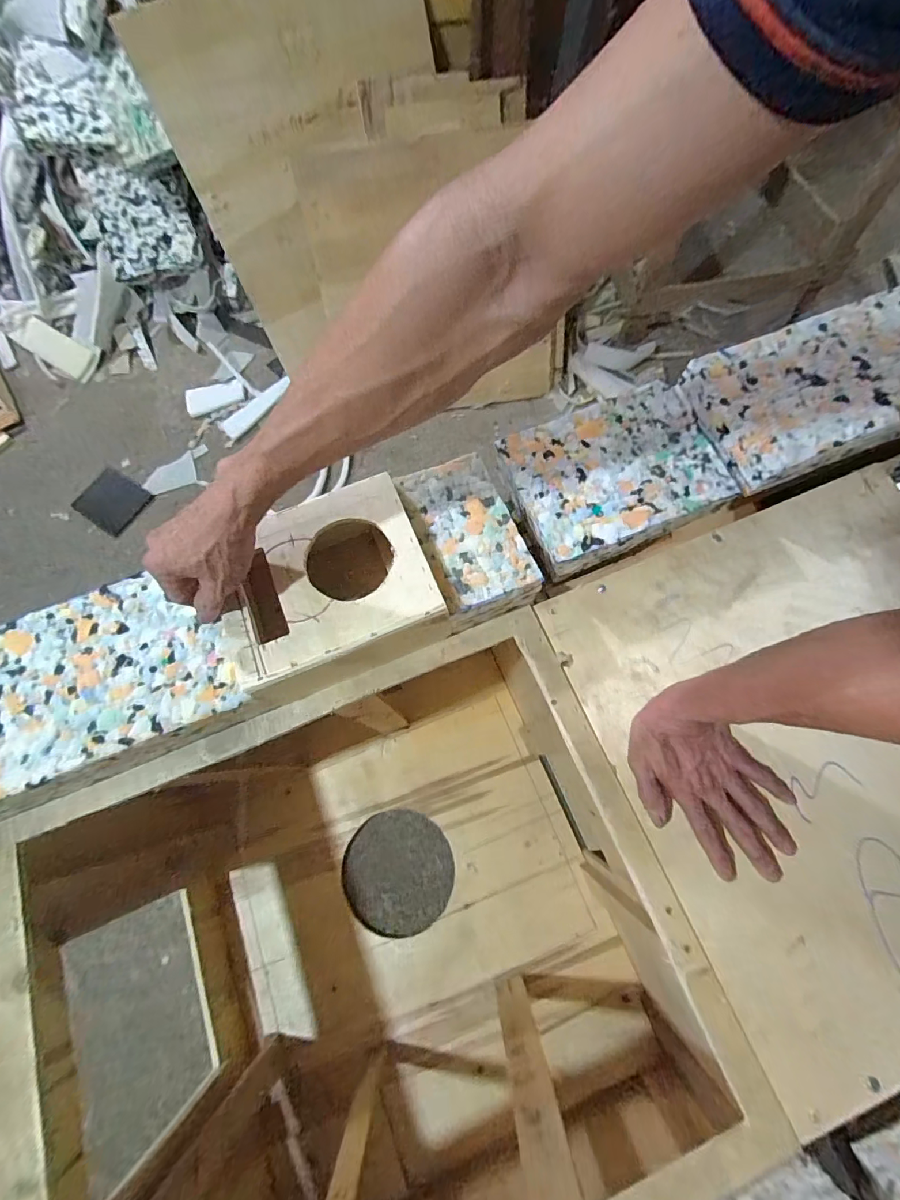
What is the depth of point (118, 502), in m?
1.168
